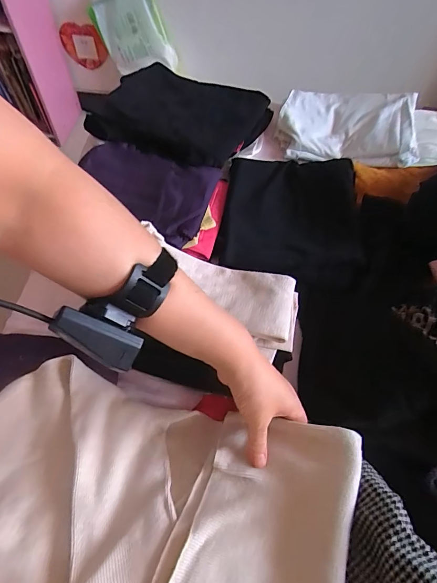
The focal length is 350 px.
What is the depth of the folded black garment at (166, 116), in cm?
72.5
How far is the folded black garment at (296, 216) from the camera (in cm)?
60.7
